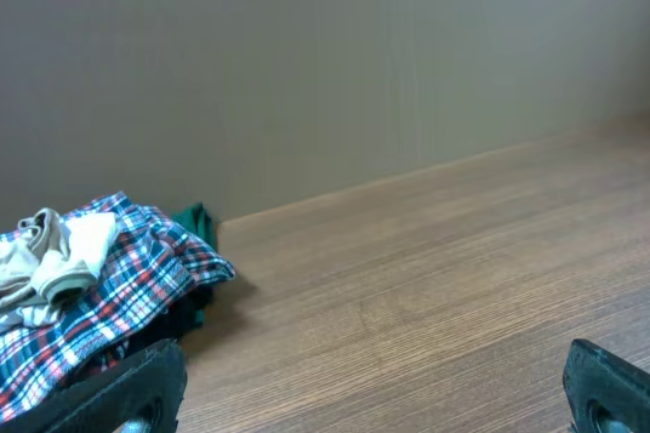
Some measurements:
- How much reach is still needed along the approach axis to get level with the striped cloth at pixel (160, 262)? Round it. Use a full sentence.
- Projected onto the approach axis, the distance from the fingertips to the striped cloth at pixel (160, 262) comes to 22 centimeters.
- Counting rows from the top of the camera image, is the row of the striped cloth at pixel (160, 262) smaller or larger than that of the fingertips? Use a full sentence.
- The row number is smaller for the striped cloth at pixel (160, 262).
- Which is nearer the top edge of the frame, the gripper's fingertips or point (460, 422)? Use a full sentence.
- The gripper's fingertips are closer to the top edge than point (460, 422).
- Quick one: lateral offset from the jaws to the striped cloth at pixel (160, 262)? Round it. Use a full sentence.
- Lining my fingers up with the striped cloth at pixel (160, 262) takes a sideways move of 19 centimeters to the left.
